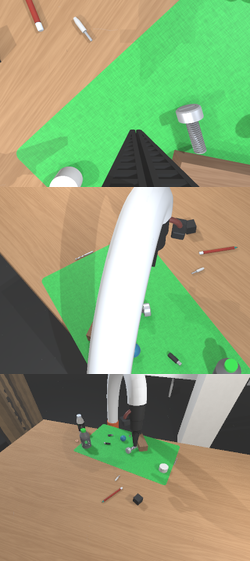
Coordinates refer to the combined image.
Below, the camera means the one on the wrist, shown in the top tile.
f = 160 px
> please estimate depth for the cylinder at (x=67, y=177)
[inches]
10.2 in.
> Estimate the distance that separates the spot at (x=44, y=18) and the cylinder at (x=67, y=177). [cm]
26.1 cm.
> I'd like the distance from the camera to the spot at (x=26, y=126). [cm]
27.9 cm.
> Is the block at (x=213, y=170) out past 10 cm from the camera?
Yes.
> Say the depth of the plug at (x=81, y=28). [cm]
24.8 cm.
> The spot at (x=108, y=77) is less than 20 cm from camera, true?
No.
